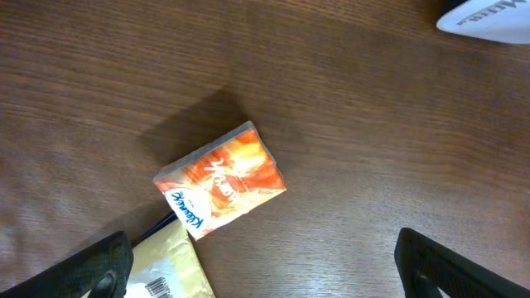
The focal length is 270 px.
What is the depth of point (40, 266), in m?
0.204
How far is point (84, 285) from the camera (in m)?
0.071
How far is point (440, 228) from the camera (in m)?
0.237
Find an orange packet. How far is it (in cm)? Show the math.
Position in the image: (224, 180)
Opposite edges: (172, 208), (269, 153)
Size in the image = √((269 - 172)² + (208 - 153)²) = 112 px
Real size ≈ 7.2 cm
Distance from the camera = focal length · real size / size in the image = 270 · 7.2 / 112 = 17.4 cm
